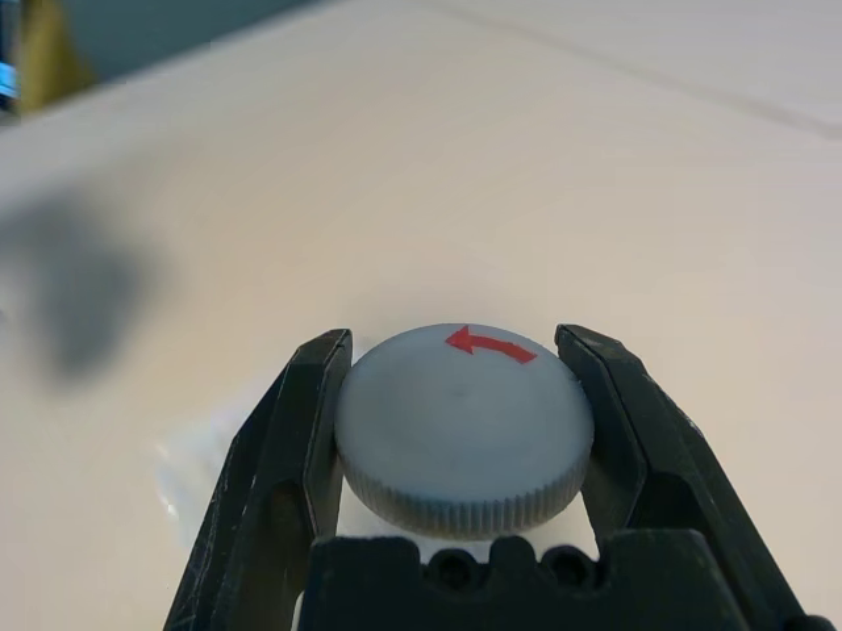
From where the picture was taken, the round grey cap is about nine centimetres away.
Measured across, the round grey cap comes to five centimetres.
